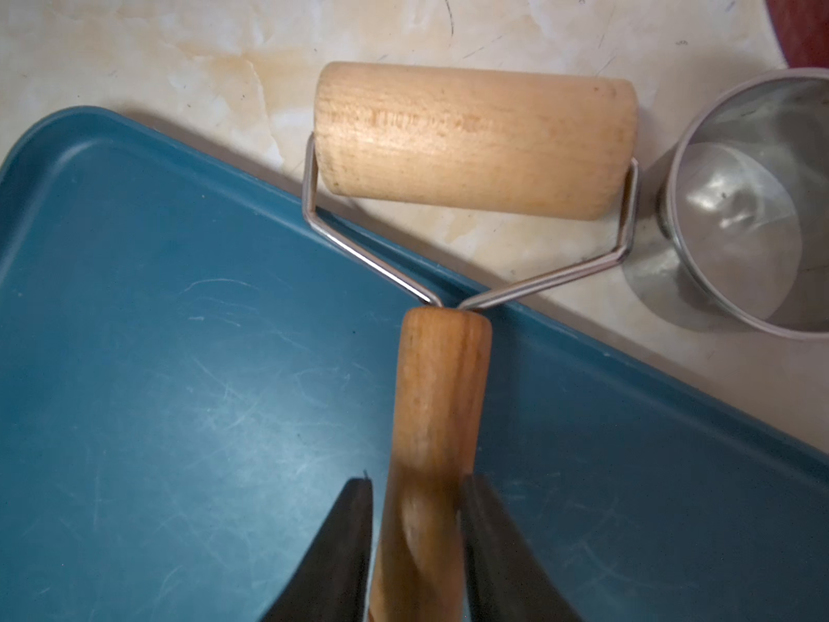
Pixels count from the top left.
**Question:** Lateral offset, tool tip to the wooden roller seen at (474, 140)? Tell me briefly.
**Answer:** Maybe 0.7 inches right.

**Question:** Tell me how much farther the gripper must advance to line up with the wooden roller seen at (474, 140). Tell me briefly.
**Answer:** About 2.1 inches.

